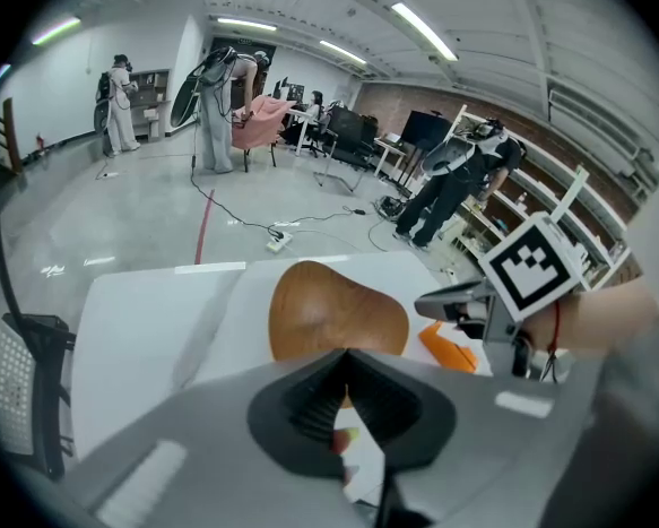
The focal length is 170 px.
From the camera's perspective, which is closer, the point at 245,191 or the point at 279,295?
the point at 279,295

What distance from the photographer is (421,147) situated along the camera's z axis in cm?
265.6

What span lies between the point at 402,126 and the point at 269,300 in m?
4.913

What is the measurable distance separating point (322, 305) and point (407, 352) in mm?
225

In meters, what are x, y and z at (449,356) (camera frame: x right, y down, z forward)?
(0.271, 0.215, 0.307)

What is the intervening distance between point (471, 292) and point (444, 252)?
2.184m

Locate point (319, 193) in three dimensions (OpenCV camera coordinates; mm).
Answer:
(-119, -780, 1817)

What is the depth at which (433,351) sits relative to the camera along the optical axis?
1.111ft

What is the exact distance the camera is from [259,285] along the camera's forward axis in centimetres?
34.8

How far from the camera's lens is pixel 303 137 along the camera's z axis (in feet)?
8.419

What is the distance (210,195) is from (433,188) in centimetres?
196.0

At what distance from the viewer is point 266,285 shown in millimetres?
354

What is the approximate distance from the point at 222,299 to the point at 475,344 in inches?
21.44

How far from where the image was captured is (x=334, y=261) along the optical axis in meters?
0.468

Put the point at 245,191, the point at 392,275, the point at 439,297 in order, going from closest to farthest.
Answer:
the point at 439,297, the point at 392,275, the point at 245,191

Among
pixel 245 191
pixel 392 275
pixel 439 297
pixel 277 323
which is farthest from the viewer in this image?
pixel 245 191

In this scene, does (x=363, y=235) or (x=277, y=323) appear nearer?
(x=277, y=323)

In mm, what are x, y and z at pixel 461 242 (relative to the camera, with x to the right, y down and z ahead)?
(2004, -333, 2155)

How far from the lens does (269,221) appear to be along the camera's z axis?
122.2 cm

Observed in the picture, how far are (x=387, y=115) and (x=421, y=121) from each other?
1.584m

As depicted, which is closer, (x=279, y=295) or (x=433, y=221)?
(x=279, y=295)

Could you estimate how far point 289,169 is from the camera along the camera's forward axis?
6.969 feet

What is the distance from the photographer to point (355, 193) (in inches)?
86.66
